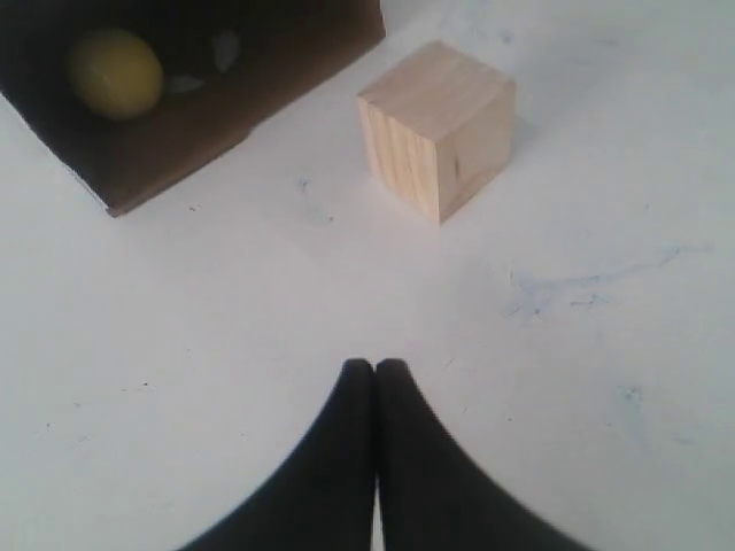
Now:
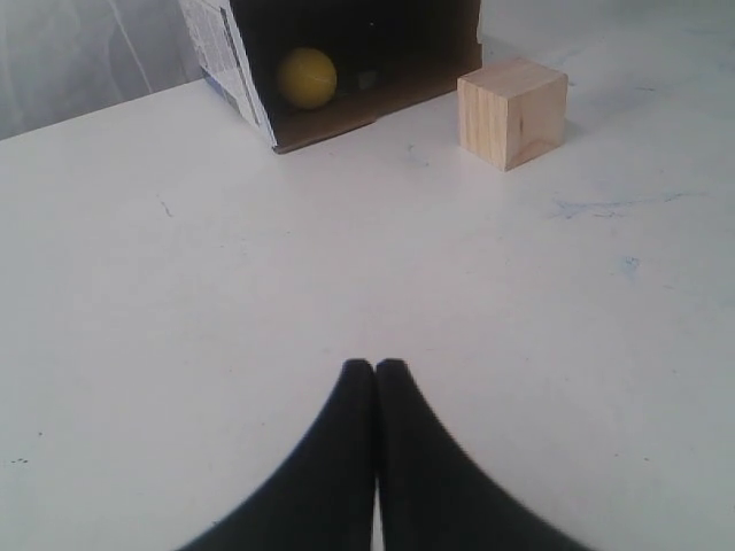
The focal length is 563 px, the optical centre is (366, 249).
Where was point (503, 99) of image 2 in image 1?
[428, 141]
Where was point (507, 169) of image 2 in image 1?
[441, 221]
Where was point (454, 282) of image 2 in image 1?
hidden
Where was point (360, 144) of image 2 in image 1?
[230, 180]
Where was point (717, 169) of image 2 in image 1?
[718, 195]
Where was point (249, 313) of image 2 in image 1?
out of view
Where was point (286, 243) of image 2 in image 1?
[141, 408]
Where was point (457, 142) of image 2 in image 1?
[366, 168]
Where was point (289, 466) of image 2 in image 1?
on the gripper
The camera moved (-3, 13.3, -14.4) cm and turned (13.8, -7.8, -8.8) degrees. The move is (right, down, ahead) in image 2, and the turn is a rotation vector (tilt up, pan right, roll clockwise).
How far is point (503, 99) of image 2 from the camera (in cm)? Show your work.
Match in image 1: (428, 141)
Lens distortion: small
Without the rotation = (428, 141) rotated by (-13.8, 7.8, 8.8) degrees = (511, 293)
Disparity in y = 293 - 99 = 194 px
Pixels from centre = 293 - 249 = 44 px
Depth = (focal length · move down - pixels from centre · move ahead) / disparity = (563 · 13.3 - 44 · (-14.4)) / 194 = (7487.9 - (-633.6)) / 194 = 8121.5 / 194 = 41.9 cm
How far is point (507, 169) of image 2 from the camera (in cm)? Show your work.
Match in image 1: (441, 221)
Lens distortion: small
Without the rotation = (441, 221) rotated by (-13.8, 7.8, 8.8) degrees = (516, 377)
Disparity in y = 377 - 169 = 208 px
Pixels from centre = 377 - 249 = 128 px
Depth = (focal length · move down - pixels from centre · move ahead) / disparity = (563 · 13.3 - 128 · (-14.4)) / 208 = (7487.9 - (-1843.2)) / 208 = 9331.1 / 208 = 44.9 cm
